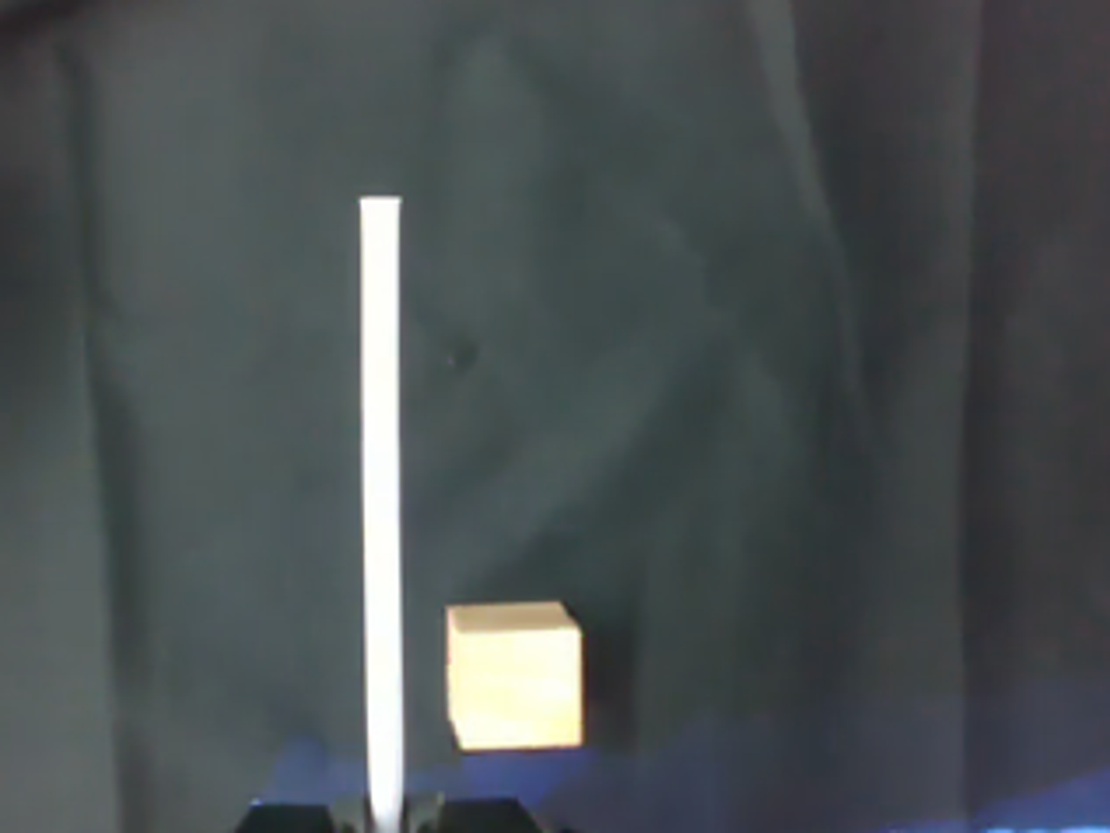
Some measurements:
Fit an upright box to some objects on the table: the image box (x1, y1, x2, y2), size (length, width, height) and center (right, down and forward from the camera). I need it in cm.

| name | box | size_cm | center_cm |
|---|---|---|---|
| wooden cube | [448, 602, 585, 752] | [3.2, 3.1, 2.7] | [-1.2, 6.4, 40.3] |

